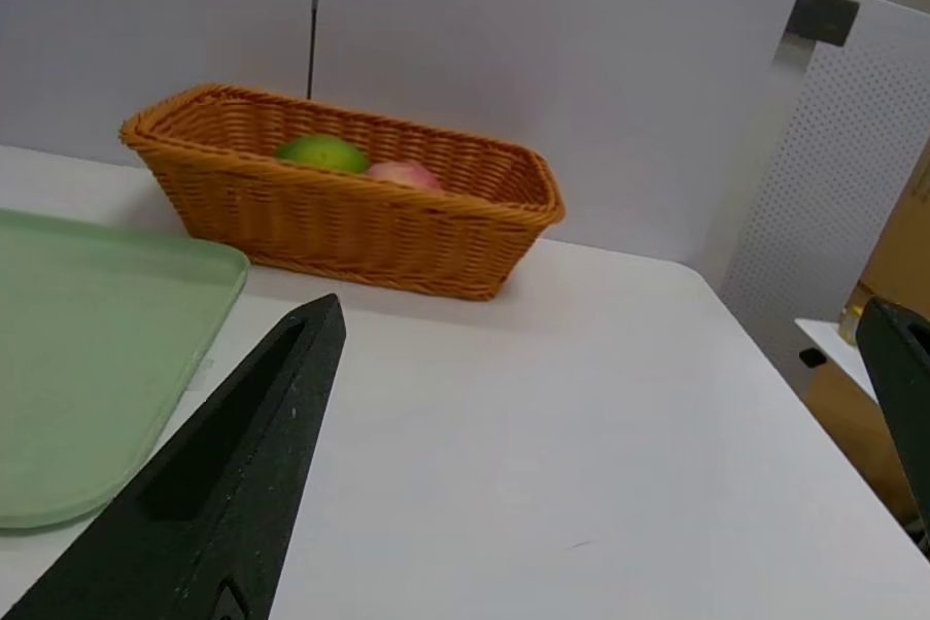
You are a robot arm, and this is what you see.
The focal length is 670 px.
### Whats the length of the orange basket
Around 258mm.

